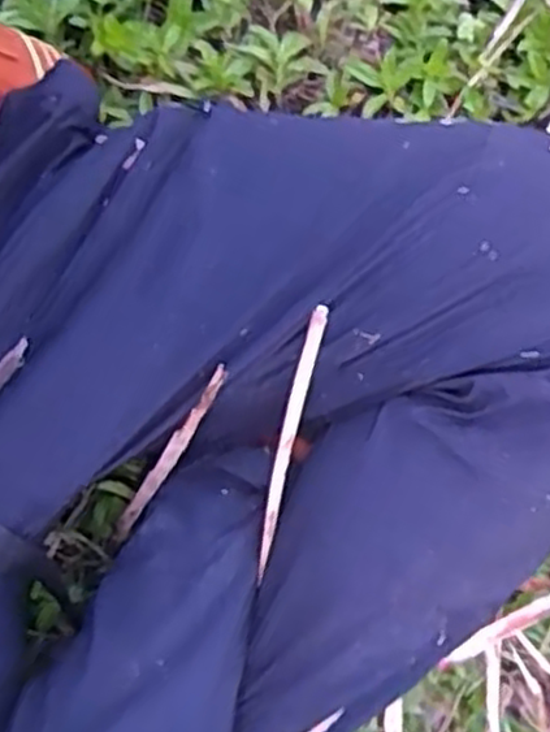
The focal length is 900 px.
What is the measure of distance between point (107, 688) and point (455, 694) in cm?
23.6

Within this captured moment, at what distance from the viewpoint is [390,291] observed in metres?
0.42

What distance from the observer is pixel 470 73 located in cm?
61.4

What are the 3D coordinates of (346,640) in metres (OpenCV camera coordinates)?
(0.036, 0.139, 0.446)

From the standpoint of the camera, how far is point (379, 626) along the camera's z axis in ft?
1.45

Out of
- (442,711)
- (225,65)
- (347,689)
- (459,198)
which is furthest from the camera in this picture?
(225,65)

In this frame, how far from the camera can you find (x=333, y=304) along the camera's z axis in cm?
43.4

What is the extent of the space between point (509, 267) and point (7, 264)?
247mm

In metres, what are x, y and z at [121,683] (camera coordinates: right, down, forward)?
(-0.076, 0.157, 0.434)

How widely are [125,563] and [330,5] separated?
0.41 m

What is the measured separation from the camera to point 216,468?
50.3 cm

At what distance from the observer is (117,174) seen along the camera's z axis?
18.95 inches

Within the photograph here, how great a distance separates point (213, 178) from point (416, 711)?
34.9 centimetres

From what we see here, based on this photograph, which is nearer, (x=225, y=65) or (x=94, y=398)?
(x=94, y=398)

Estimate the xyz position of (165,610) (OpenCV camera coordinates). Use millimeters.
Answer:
(-57, 127, 458)

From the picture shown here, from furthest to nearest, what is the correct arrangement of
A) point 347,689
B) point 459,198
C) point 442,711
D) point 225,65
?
1. point 225,65
2. point 442,711
3. point 347,689
4. point 459,198

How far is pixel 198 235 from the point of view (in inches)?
18.23

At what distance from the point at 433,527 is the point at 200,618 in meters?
0.13

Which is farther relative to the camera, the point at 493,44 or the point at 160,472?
the point at 493,44

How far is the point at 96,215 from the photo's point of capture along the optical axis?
1.560 ft

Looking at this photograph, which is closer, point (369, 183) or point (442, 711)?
point (369, 183)

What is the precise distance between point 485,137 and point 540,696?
33.9 centimetres

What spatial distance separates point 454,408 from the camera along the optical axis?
1.360ft
